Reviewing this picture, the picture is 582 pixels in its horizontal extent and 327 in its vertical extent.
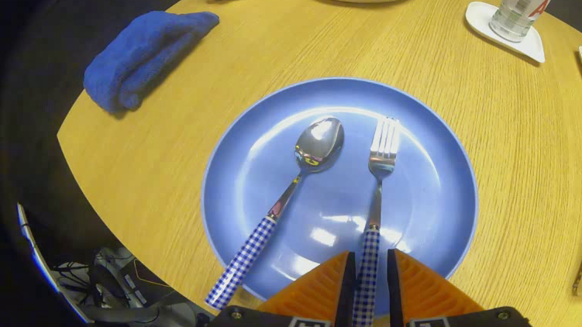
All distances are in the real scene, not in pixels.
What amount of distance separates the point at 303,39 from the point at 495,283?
35.8cm

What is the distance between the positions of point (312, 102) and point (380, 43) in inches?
5.50

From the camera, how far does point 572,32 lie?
0.219m

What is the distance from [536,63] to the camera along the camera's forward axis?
20.9 centimetres

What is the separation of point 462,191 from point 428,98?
0.385 feet

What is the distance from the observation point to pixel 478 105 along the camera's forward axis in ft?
0.661

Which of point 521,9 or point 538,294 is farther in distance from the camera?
point 521,9

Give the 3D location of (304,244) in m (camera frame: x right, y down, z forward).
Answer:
(0.007, 0.067, 0.177)

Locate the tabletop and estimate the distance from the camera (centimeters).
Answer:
(533, 135), 17.3 centimeters

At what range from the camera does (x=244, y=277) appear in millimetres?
152

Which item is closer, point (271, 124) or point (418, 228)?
point (418, 228)

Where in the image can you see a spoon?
(293, 186)

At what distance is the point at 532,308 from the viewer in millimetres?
109

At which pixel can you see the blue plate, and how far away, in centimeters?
(262, 174), 20.4 centimeters

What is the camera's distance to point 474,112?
0.199 m

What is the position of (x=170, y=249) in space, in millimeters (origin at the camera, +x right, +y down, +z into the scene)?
(-117, 86, 202)

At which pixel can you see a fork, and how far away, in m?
(374, 205), 0.176 m

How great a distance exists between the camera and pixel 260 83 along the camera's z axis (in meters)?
0.258

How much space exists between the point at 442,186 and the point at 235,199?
0.162 meters

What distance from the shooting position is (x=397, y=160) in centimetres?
18.9

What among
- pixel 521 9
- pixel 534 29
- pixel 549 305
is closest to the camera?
pixel 549 305
